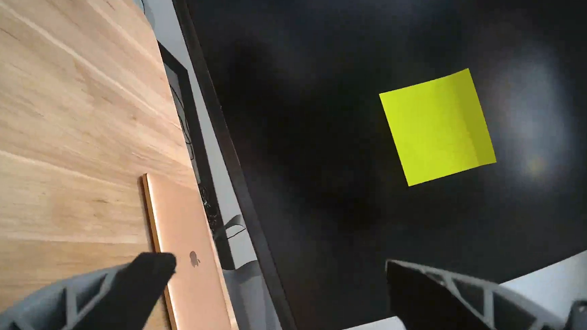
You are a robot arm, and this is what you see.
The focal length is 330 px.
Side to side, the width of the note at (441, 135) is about 74 millimetres.
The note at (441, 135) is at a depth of 255 millimetres.
